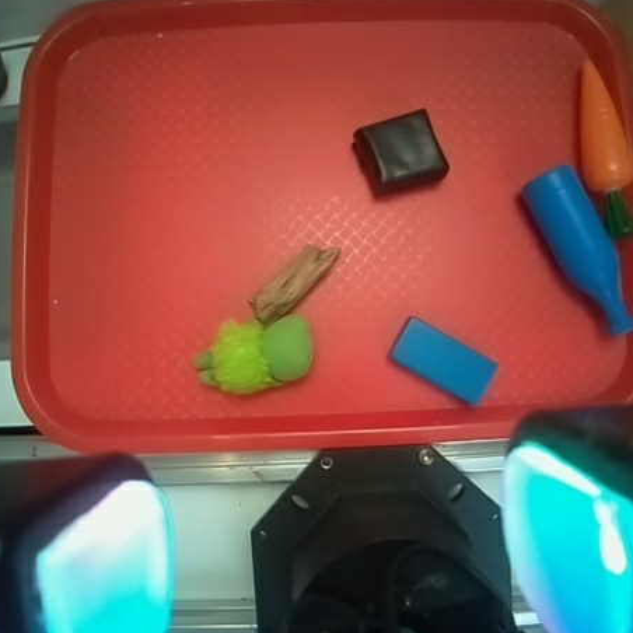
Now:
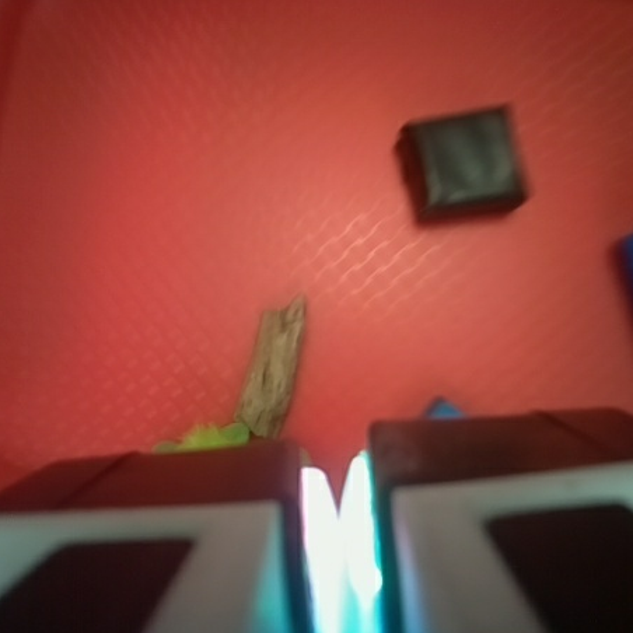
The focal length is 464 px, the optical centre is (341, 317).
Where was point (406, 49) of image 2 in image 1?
[350, 77]
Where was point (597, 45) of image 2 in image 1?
[485, 57]
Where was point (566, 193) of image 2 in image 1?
[477, 164]
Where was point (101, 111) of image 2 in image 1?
[131, 145]
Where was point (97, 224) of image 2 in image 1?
[139, 228]
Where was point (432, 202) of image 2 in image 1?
[383, 180]
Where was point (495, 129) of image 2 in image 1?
[420, 125]
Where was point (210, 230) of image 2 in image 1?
[226, 222]
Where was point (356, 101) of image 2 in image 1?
[319, 118]
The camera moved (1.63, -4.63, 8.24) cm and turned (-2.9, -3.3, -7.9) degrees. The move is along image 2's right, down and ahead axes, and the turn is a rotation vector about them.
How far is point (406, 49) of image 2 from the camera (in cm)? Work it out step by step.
In image 1: (350, 77)
Lens distortion: too large to triangulate
Estimated depth ~ 23.2 cm
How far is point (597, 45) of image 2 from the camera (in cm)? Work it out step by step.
In image 1: (485, 57)
Lens distortion: too large to triangulate
Estimated depth ~ 23.0 cm
